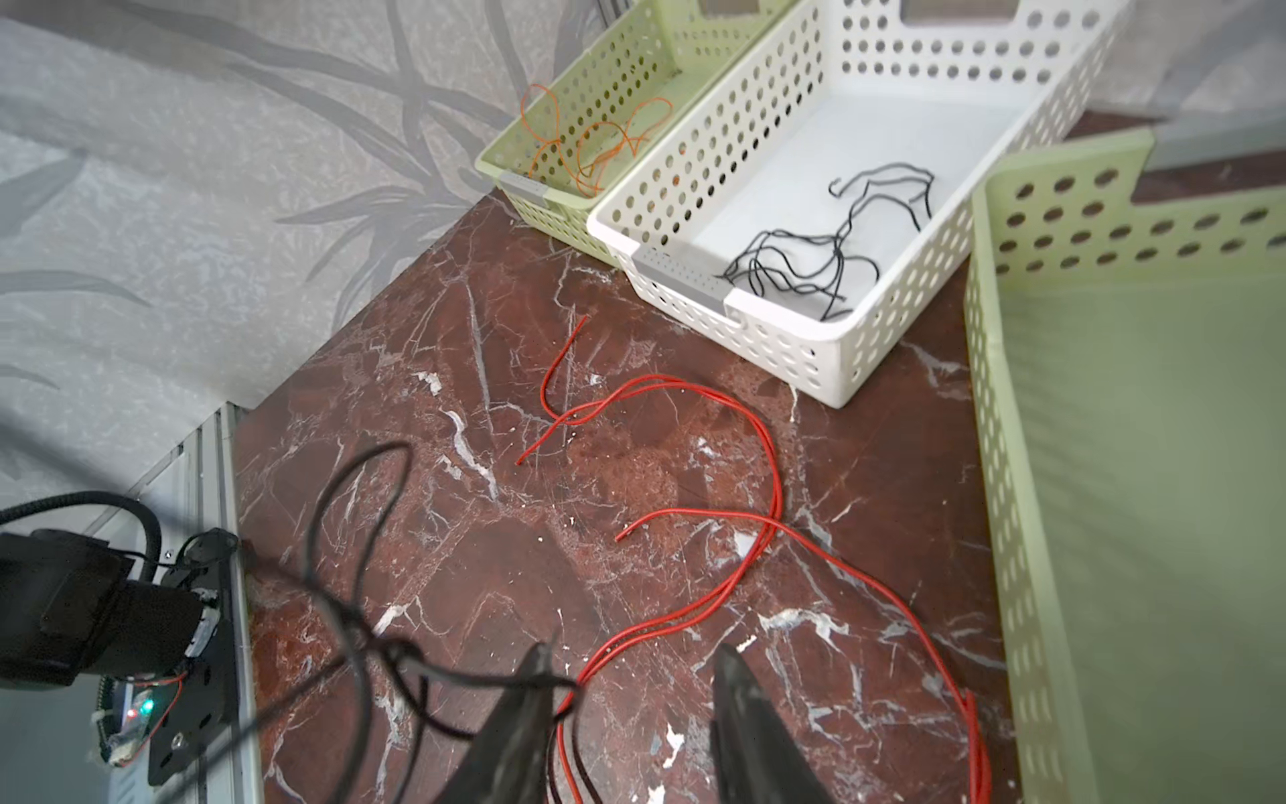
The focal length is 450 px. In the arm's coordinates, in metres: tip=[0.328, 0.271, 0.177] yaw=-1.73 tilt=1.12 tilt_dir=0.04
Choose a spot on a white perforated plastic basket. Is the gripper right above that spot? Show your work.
White perforated plastic basket: at (786, 333)
Going straight down, the gripper lands at: (752, 710)
Gap right in the image ~ 0.053 m
Gap up in the image ~ 0.142 m
Image right, in the arm's axes = (cos(yaw), sin(yaw)) = (cos(-1.73), sin(-1.73)) = (-0.159, -0.987)
Image up, in the arm's axes = (-sin(yaw), cos(yaw)) = (0.987, -0.159)
Move = gap right * image right + gap up * image up = 0.053 * (-0.159, -0.987) + 0.142 * (0.987, -0.159) = (0.132, -0.075) m
New position = tip + move = (0.328, 0.271) + (0.132, -0.075) = (0.460, 0.196) m
Distance to move = sqrt(0.132**2 + (-0.075)**2) = 0.152 m
Lined up (within 0.02 m)? 0.152 >= 0.02, so no
